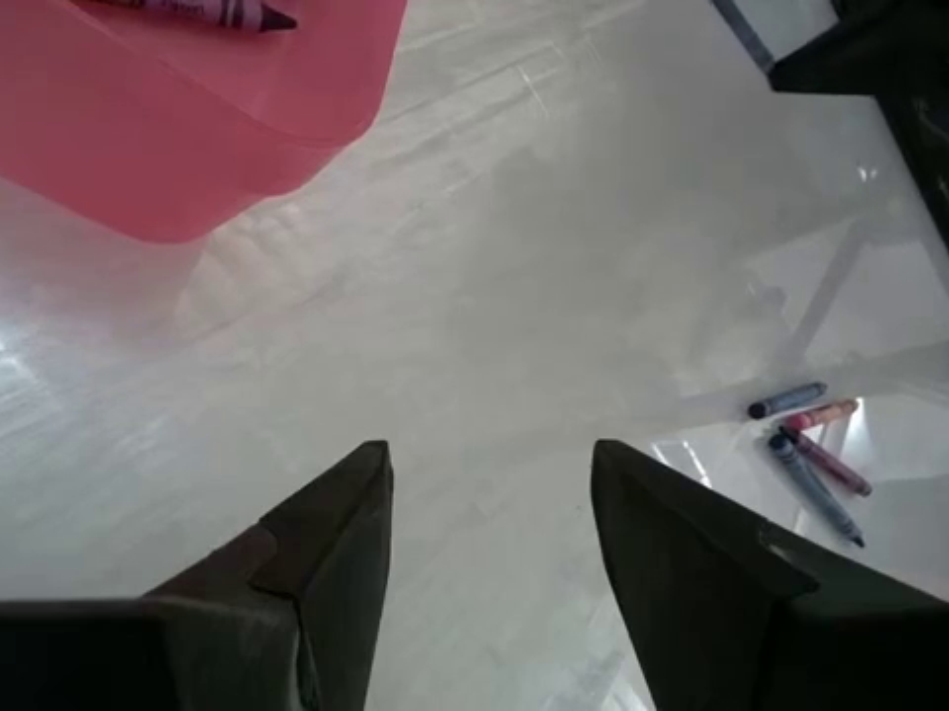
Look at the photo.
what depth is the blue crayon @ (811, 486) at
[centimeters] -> The depth is 36.3 cm.
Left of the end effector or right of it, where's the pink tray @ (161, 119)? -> Should be left.
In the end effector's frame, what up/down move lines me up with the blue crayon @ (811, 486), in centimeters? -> It's 13.5 cm down.
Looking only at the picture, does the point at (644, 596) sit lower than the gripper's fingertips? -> Yes.
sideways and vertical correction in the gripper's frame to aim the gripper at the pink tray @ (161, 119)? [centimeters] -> It's 5.8 cm left and 5.7 cm up in the gripper's frame.
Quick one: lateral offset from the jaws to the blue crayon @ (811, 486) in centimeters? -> About 20.5 cm right.
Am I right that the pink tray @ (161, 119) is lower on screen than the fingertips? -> No.
